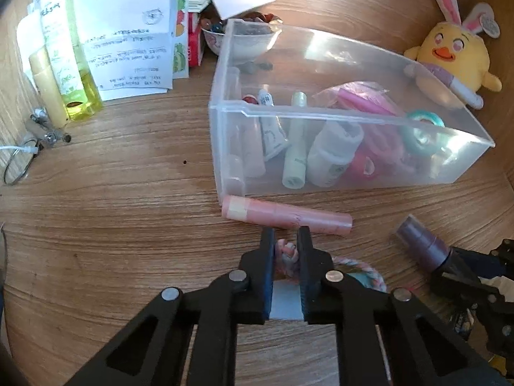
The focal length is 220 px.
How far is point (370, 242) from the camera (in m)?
0.144
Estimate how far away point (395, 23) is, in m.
0.308
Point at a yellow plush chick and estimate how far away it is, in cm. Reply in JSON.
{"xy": [451, 51], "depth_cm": 25.3}
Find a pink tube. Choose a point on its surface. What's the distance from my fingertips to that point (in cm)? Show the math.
Where the fingertips would meet: pixel (286, 236), depth ≈ 13.1 cm
Pink tube: pixel (242, 209), depth ≈ 12.8 cm
Ahead = object depth - fingertip depth = 12.8 - 13.1 = -0.3 cm
Right of the fingertips ≈ -2.6 cm
Down from the fingertips ≈ -1.7 cm
Total distance = √(ahead² + right² + down²) = √((-0.3)² + (-2.6)² + (-1.7)²) = 3.1 cm
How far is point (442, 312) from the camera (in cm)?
11.4
